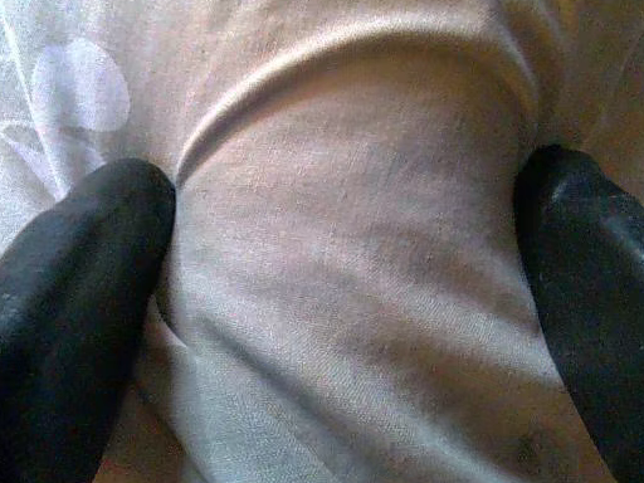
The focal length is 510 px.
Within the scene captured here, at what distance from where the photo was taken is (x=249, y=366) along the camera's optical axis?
0.241 ft

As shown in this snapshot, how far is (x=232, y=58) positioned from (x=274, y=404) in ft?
0.17

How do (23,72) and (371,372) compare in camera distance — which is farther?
(23,72)

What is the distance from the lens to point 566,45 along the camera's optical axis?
77 millimetres

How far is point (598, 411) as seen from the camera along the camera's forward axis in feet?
0.23

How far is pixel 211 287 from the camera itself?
77 mm

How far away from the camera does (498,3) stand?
0.220 feet

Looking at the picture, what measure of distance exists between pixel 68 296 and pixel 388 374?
0.04 m

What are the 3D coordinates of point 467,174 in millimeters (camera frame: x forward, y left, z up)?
(72, -21, 10)

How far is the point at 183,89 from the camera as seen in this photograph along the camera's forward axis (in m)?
0.08

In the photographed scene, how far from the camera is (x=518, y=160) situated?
0.08 m

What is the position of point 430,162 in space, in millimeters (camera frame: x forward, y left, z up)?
(70, -15, 11)

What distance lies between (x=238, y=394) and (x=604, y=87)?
0.08 meters

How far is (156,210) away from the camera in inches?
3.18

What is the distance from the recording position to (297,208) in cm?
7.3

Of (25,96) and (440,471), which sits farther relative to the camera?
(25,96)

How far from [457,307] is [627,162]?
62mm

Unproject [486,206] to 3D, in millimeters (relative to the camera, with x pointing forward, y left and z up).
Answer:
(75, -25, 5)

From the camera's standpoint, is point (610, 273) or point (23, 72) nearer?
point (610, 273)

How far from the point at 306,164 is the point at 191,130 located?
0.073 feet
